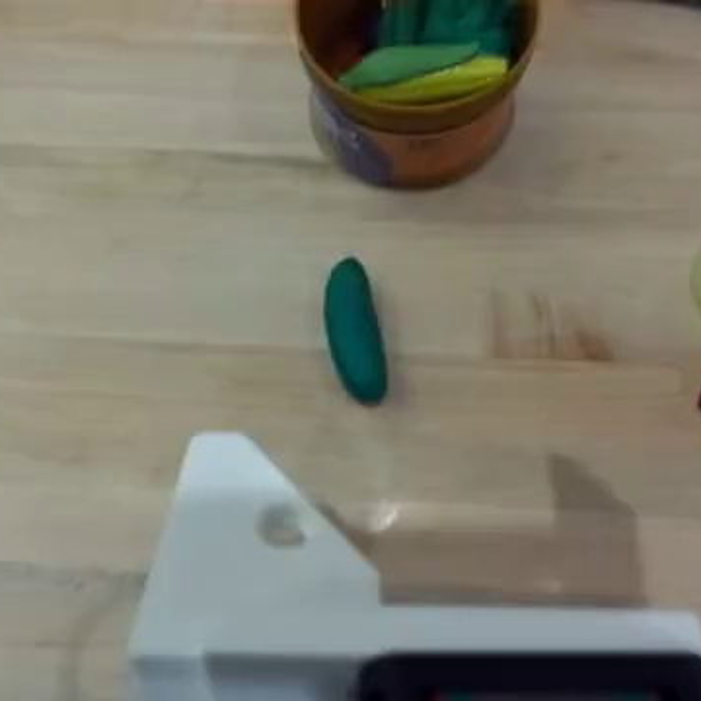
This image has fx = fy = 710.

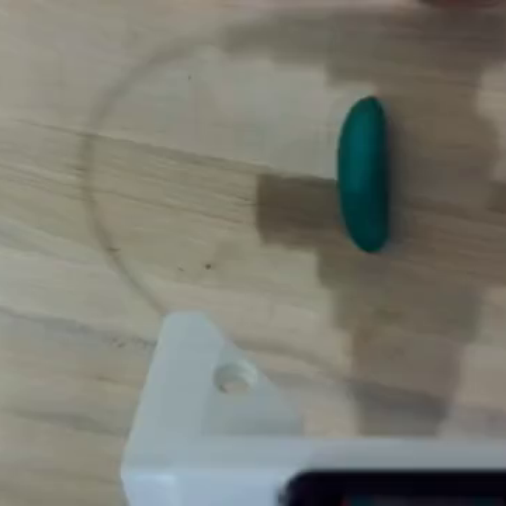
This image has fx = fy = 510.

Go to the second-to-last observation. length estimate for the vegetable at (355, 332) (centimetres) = 9.0
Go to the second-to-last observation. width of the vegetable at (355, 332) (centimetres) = 3.3
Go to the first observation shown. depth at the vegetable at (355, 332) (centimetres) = 41.1
